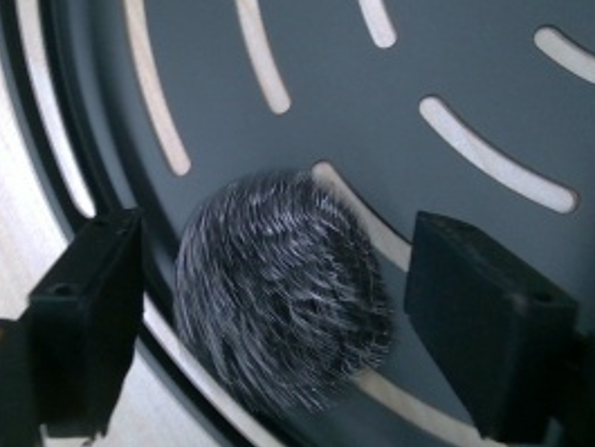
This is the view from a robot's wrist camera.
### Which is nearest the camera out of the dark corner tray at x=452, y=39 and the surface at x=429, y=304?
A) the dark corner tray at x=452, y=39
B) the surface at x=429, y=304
B)

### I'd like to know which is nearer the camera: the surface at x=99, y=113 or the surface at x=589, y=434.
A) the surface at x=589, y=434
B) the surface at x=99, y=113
A)

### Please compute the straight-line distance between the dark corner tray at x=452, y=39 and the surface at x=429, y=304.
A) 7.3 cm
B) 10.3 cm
B)

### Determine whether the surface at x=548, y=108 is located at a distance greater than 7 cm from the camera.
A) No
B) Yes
B)

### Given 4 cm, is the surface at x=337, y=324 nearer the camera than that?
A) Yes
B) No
B)

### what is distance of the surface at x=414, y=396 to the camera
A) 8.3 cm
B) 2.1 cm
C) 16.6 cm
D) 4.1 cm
C)

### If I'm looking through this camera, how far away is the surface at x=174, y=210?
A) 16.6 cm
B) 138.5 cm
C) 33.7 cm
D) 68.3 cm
A)

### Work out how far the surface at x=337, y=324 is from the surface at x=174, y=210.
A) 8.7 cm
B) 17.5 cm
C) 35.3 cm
A)

